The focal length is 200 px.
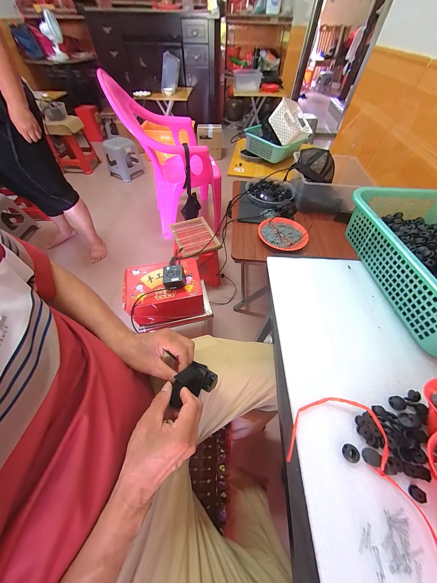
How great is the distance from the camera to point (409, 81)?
3.284 ft

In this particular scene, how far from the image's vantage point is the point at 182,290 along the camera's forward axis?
74.0cm

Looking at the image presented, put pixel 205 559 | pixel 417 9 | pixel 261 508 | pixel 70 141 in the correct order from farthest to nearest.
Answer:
pixel 70 141 → pixel 417 9 → pixel 261 508 → pixel 205 559

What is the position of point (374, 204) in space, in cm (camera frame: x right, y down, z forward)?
(36.1, -20.1, 45.3)

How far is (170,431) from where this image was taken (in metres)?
0.244

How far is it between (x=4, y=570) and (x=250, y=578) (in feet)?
1.091

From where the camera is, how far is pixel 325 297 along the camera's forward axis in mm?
385

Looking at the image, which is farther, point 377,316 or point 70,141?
point 70,141

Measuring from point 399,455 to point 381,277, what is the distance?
0.288 metres

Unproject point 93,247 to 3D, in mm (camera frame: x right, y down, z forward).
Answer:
(-890, -314, 1397)

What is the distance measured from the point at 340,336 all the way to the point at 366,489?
0.192 meters

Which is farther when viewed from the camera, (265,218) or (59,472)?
(265,218)

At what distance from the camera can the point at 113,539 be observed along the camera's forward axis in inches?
8.15

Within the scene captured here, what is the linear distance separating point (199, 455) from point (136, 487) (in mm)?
255

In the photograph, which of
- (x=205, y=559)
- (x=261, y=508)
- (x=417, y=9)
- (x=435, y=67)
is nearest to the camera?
(x=205, y=559)

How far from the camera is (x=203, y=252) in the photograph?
3.621 ft

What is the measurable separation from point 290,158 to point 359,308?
1360mm

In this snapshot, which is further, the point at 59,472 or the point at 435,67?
the point at 435,67

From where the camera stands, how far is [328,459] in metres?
0.240

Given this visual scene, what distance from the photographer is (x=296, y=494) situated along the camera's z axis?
0.225 metres

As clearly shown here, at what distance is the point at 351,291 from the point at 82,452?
19.00 inches

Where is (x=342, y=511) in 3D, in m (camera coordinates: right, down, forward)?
(0.136, 0.241, 0.214)

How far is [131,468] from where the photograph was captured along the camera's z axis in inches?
9.08
